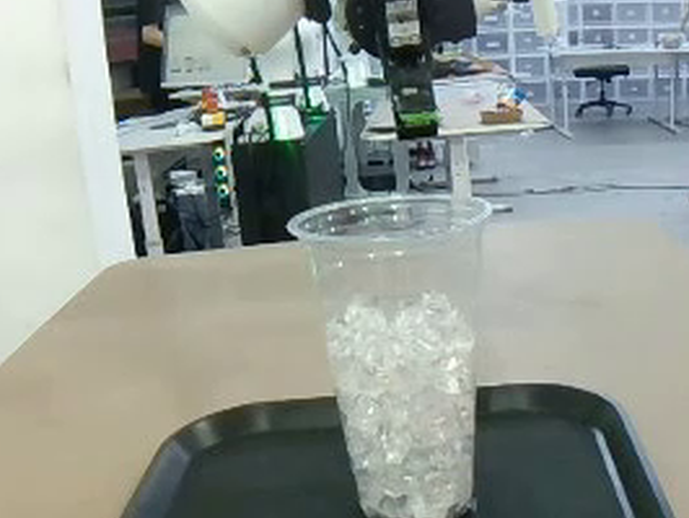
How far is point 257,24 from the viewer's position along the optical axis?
0.754 meters

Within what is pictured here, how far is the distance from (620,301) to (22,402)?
0.447 m

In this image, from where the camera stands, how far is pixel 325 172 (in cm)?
325.4

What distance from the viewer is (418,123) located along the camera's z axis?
1.894 ft

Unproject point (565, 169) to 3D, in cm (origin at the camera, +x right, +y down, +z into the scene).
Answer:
(124.6, -51.6, 523.6)

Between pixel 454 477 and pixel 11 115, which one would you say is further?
pixel 11 115

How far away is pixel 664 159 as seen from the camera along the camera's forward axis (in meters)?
5.313

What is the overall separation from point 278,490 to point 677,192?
15.455ft

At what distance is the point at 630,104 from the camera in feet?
18.744

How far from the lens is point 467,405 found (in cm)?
41.7

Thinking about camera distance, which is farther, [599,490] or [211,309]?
[211,309]

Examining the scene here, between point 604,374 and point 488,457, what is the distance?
13.3 cm

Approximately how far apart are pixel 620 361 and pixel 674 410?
3.40 inches

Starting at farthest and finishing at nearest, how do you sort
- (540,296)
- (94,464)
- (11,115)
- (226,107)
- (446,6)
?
(226,107) → (11,115) → (540,296) → (446,6) → (94,464)

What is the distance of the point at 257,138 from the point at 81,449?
246.5cm

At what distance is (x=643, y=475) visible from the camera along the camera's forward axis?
412mm

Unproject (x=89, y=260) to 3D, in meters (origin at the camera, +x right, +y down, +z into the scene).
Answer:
(-0.540, -0.001, 1.951)

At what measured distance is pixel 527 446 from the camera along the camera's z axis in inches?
18.84

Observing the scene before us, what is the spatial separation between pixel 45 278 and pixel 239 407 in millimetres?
1519

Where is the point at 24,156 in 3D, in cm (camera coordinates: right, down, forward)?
(-66.4, -21.6, 188.1)

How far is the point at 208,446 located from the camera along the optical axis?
533 millimetres

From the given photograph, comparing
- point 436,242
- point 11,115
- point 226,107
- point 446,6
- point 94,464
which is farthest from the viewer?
point 226,107

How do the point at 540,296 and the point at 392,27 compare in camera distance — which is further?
the point at 540,296
